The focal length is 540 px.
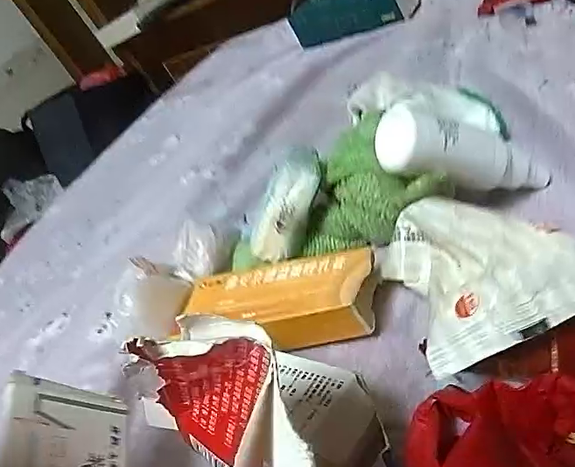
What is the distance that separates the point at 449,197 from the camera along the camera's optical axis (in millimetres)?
230

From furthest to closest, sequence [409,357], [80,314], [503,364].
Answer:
[80,314], [409,357], [503,364]

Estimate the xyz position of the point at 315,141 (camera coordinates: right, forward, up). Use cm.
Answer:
(2.3, 42.5, 7.4)

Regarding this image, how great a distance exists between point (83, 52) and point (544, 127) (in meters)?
1.54

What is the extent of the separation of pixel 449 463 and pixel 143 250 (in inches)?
12.85

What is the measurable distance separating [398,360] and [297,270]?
7.0cm

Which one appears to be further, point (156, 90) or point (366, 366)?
point (156, 90)

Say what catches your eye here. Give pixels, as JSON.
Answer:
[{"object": "torn red carton", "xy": [229, 407]}]

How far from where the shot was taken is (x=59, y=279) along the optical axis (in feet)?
1.53

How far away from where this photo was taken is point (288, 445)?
10.6 cm

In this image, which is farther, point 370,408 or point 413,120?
point 413,120

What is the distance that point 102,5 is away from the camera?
4.439ft

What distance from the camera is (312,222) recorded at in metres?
0.28

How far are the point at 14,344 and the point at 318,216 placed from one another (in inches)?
11.77

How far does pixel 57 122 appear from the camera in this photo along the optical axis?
4.302 ft

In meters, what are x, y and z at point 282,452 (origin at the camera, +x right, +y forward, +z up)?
(-0.001, 0.106, -0.046)

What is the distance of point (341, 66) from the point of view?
1.790 feet

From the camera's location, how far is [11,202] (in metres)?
1.31
